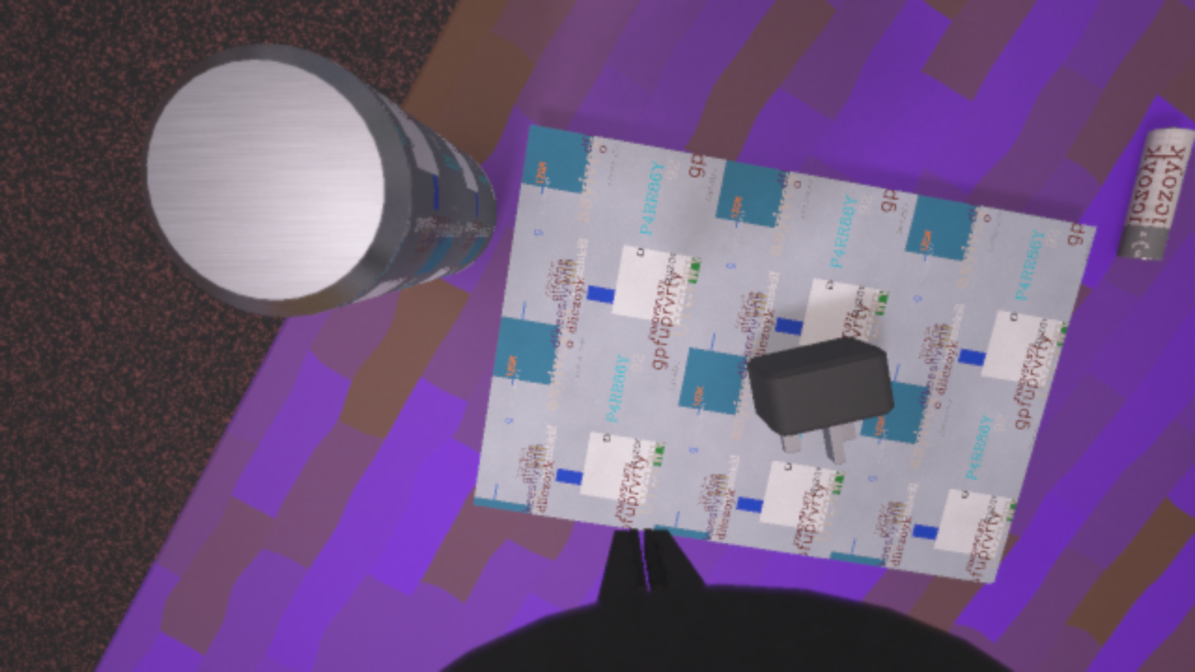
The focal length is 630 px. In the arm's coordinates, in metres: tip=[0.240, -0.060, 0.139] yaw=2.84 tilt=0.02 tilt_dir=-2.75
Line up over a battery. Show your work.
Battery: pixel (1156, 193)
Spot straight below the gripper: (617, 412)
Error right in the image ≈ 0.212 m
Error up in the image ≈ 0.084 m
Image right, in the arm's axes = (cos(yaw), sin(yaw)) = (cos(2.84), sin(2.84)) = (-0.955, 0.297)
Image up, in the arm's axes = (-sin(yaw), cos(yaw)) = (-0.297, -0.955)
Move = error right × image right + error up × image up = 0.212 × (-0.955, 0.297) + 0.084 × (-0.297, -0.955) = (-0.227, -0.017) m
Goal = tip + move = (0.240, -0.060) + (-0.227, -0.017) = (0.013, -0.077) m
Length of the move = √((-0.227)² + (-0.017)²) = 0.228 m
Lined up already (within 0.02 m)? 0.228 ≥ 0.02, so no
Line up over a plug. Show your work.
Plug: pixel (820, 391)
Spot straight below the gripper: (617, 412)
Error right in the image ≈ 0.069 m
Error up in the image ≈ 0.016 m
Image right, in the arm's axes = (cos(yaw), sin(yaw)) = (cos(2.84), sin(2.84)) = (-0.955, 0.297)
Image up, in the arm's axes = (-sin(yaw), cos(yaw)) = (-0.297, -0.955)
Move = error right × image right + error up × image up = 0.069 × (-0.955, 0.297) + 0.016 × (-0.297, -0.955) = (-0.071, 0.005) m
Goal = tip + move = (0.240, -0.060) + (-0.071, 0.005) = (0.169, -0.055) m
Length of the move = √((-0.071)² + 0.005²) = 0.071 m
Lined up already (within 0.02 m)? 0.071 ≥ 0.02, so no
